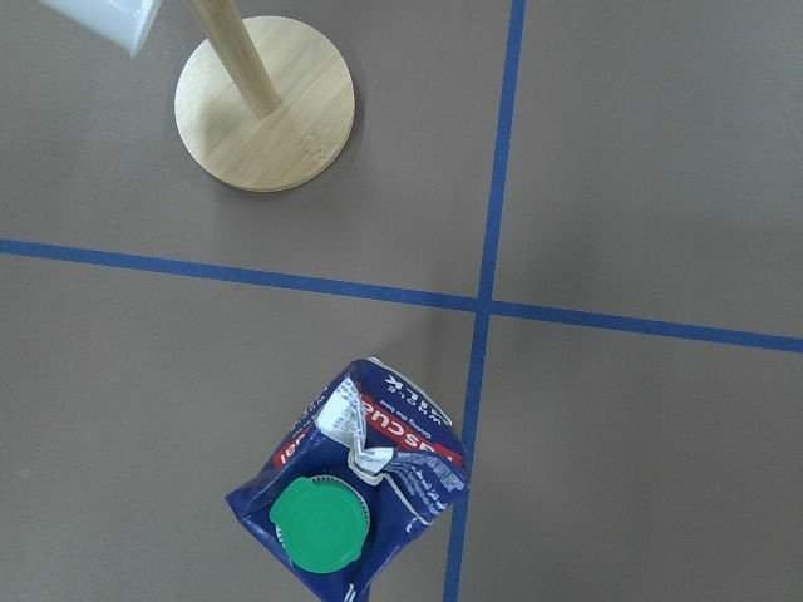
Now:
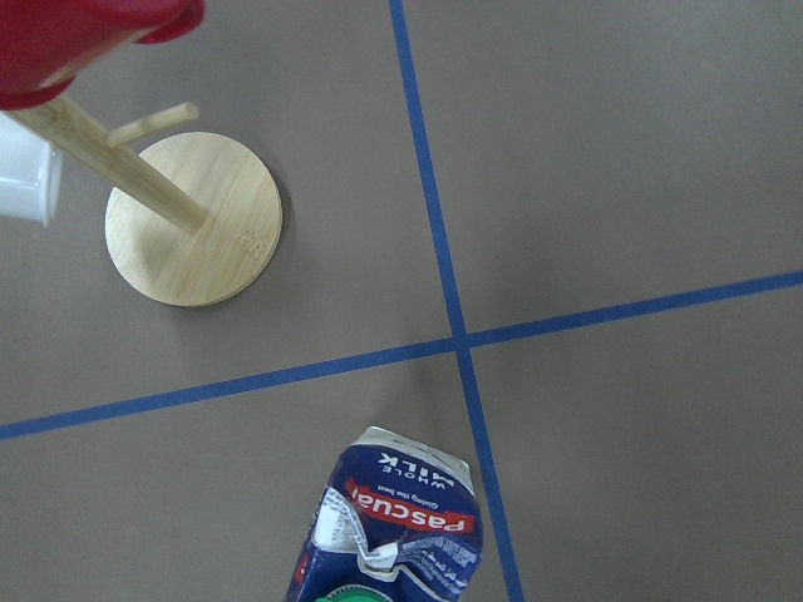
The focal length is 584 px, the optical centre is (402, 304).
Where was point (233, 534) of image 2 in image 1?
[211, 415]
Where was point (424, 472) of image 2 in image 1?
[424, 404]
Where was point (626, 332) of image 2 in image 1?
[643, 347]
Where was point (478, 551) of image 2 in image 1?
[465, 483]
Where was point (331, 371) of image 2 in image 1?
[351, 293]
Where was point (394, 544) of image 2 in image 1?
[390, 450]
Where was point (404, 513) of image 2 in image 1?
[399, 431]
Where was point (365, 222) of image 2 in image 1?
[429, 161]
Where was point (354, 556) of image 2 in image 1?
[347, 449]
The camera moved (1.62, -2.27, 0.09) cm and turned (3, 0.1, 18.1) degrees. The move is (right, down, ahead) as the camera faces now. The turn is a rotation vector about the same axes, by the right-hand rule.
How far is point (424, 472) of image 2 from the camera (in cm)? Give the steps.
Match in image 1: (424, 404)
Lens distortion: small
Without the rotation = (424, 404) rotated by (-3, -0.1, -18.1) degrees = (458, 423)
Parallax in y = 423 - 472 = -49 px
Pixels from centre = 423 - 304 = 119 px
Depth = (focal length · move down - pixels from centre · move ahead) / parallax = (584 · (-2.27) - 119 · 0.09) / (-49) = (-1325.68 - 10.71) / (-49) = -1336.39 / (-49) = 27.3 cm
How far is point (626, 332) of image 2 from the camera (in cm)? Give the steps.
Match in image 1: (643, 347)
Lens distortion: small
Without the rotation = (643, 347) rotated by (-3, -0.1, -18.1) degrees = (648, 300)
Parallax in y = 300 - 332 = -32 px
Pixels from centre = 300 - 304 = -4 px
Depth = (focal length · move down - pixels from centre · move ahead) / parallax = (584 · (-2.27) - (-4) · 0.09) / (-32) = (-1325.68 - (-0.36)) / (-32) = -1325.32 / (-32) = 41.4 cm
